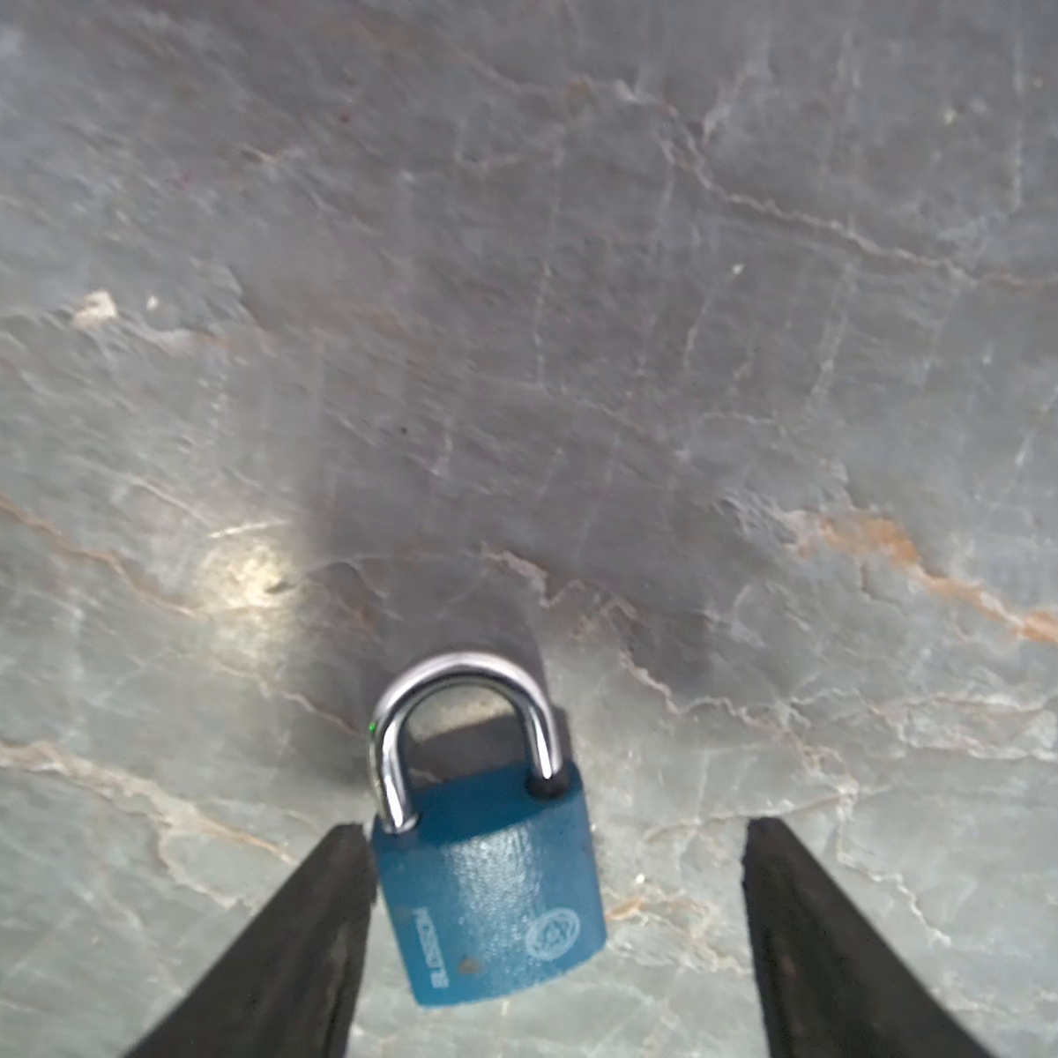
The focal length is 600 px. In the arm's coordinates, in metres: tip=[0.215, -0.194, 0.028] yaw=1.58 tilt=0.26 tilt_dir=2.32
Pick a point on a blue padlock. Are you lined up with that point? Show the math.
Blue padlock: at (490, 906)
Where the gripper would land: (531, 822)
Offset right in the image ≈ -0.008 m
Offset up in the image ≈ -0.012 m
Image right, in the arm's axes = (cos(yaw), sin(yaw)) = (cos(1.58), sin(1.58)) = (-0.009, 1.000)
Image up, in the arm's axes = (-sin(yaw), cos(yaw)) = (-1.000, -0.009)
Move = offset right · image right + offset up · image up = -0.008 · (-0.009, 1.000) + (-0.012) · (-1.000, -0.009) = (0.012, -0.008) m
Goal = tip + move = (0.215, -0.194) + (0.012, -0.008) = (0.227, -0.202) m
Distance to move = √(0.012² + (-0.008)²) = 0.014 m
Lined up (within 0.02 m)? 0.014 < 0.02, so yes
